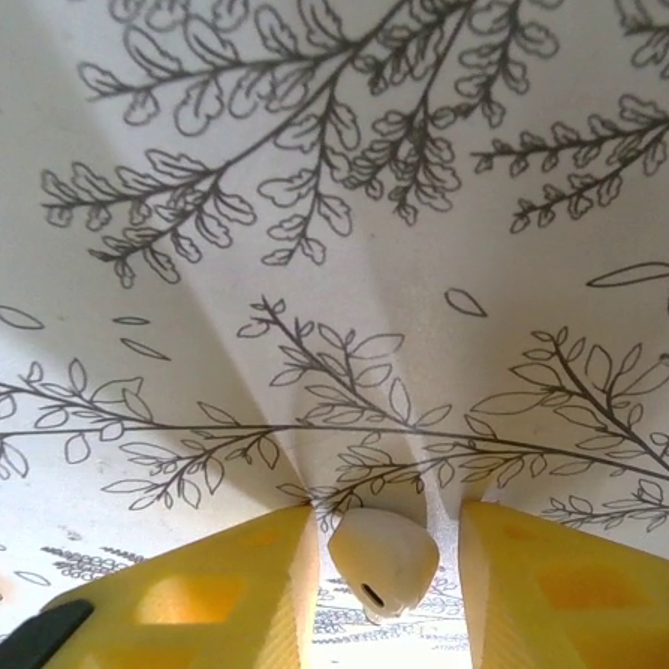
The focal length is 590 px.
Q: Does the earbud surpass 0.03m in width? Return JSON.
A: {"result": false}
